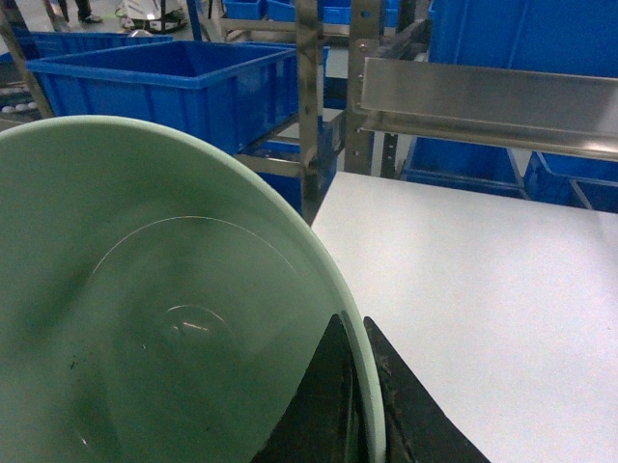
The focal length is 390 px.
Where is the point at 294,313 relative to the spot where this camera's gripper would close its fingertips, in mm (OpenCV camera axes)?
(-15, -3, 2)

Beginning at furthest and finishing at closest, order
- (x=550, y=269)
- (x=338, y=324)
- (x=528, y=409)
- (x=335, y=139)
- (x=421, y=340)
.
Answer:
(x=335, y=139) → (x=550, y=269) → (x=421, y=340) → (x=528, y=409) → (x=338, y=324)

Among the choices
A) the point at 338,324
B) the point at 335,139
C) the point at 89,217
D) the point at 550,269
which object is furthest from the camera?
the point at 335,139

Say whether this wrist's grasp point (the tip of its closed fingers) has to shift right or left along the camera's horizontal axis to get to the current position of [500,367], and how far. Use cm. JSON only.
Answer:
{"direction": "right", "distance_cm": 17.6}

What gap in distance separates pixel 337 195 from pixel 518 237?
26.7 centimetres

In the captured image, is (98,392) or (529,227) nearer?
(98,392)

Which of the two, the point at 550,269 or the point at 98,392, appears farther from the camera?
the point at 550,269

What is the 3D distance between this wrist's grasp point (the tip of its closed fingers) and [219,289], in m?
0.041

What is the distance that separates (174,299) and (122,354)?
0.081 ft

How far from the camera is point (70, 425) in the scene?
0.383 ft

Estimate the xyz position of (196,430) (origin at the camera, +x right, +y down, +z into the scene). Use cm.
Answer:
(-3.6, 5.8, 11.7)

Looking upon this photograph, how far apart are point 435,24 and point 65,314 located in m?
0.565

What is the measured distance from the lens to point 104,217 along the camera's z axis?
0.354 ft

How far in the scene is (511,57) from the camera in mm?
491

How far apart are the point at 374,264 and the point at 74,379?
406 millimetres

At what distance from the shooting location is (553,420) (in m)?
0.347

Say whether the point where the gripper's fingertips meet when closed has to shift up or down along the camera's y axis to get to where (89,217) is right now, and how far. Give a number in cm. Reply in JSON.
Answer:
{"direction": "up", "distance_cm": 2.9}

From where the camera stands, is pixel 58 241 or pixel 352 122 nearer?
pixel 58 241

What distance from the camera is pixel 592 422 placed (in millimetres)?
345

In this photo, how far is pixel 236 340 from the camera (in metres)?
0.116

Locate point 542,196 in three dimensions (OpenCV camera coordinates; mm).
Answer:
(736, -141, 1258)

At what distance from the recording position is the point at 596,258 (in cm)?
50.5

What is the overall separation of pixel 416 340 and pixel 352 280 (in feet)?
0.352

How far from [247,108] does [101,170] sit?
0.789 m

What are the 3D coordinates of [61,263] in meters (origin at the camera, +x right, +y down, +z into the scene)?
(-0.074, 0.007, 0.112)

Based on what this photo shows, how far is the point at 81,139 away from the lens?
0.070 meters

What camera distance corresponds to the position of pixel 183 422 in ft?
0.387
